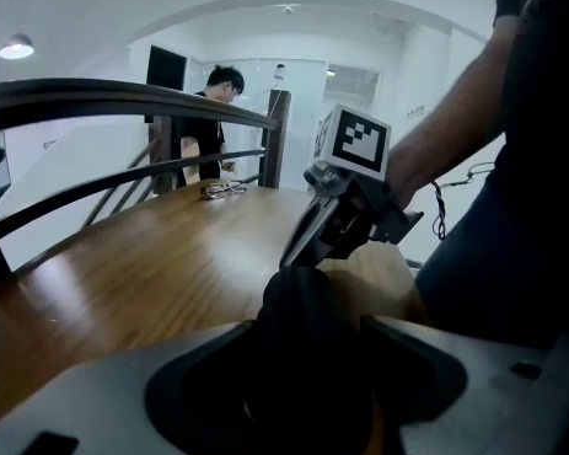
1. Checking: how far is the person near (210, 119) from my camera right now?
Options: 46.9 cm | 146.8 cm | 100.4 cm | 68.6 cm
68.6 cm
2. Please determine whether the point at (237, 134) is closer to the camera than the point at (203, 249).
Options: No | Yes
No
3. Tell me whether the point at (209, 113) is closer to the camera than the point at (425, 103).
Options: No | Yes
Yes
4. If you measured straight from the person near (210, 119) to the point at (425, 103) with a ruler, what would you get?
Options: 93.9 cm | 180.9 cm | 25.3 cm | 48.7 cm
180.9 cm
